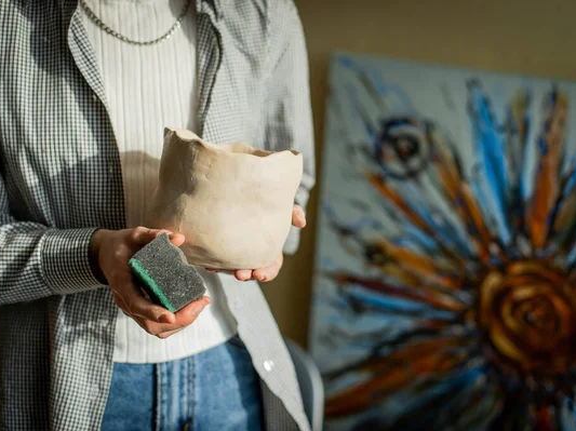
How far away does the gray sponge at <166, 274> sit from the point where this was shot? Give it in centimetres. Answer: 98.5 centimetres
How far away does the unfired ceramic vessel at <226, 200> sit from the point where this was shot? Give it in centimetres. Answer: 105.3 centimetres
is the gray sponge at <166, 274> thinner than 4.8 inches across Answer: yep
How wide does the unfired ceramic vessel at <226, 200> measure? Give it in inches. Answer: 6.6 inches
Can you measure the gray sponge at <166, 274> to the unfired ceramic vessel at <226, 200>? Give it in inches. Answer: 4.9 inches
